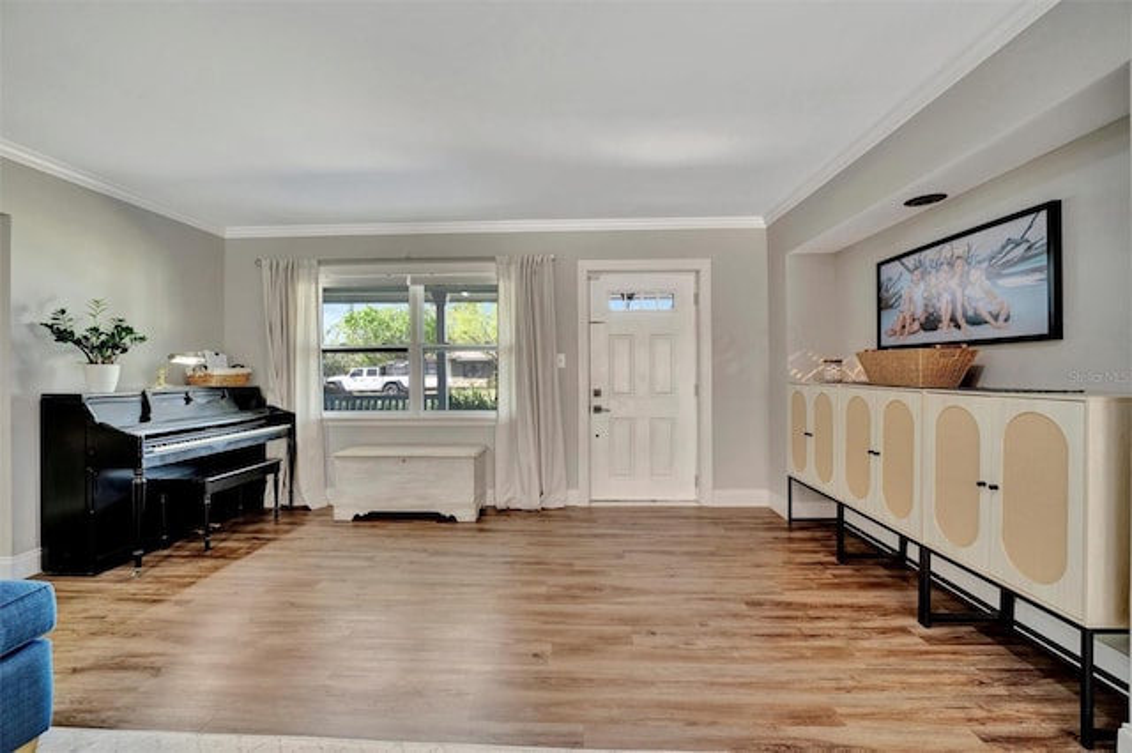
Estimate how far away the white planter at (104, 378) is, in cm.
318.2
